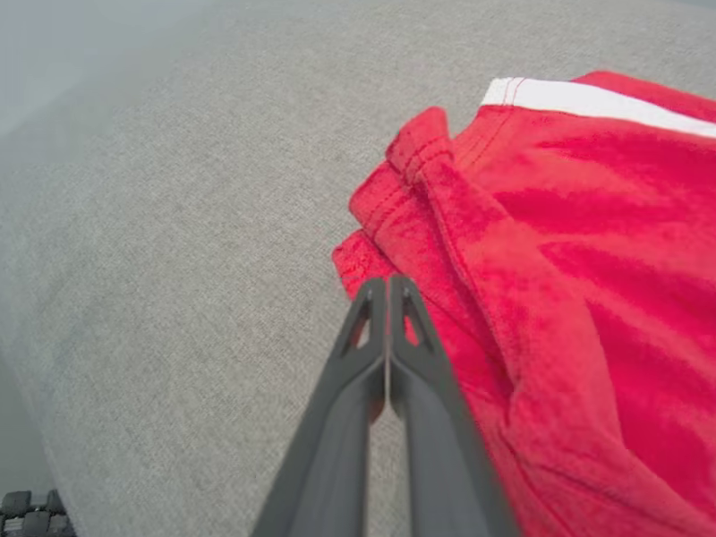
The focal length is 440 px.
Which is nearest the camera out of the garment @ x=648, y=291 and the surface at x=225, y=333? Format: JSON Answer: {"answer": "garment @ x=648, y=291"}
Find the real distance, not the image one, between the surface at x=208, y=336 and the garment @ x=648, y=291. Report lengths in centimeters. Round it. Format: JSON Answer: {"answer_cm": 18}
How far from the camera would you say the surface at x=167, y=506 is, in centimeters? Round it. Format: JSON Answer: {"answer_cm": 18}
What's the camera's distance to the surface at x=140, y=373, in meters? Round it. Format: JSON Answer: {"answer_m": 0.22}
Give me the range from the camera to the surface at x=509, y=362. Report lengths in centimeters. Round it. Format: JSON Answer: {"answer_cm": 11}
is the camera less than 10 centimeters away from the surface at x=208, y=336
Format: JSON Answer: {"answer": false}
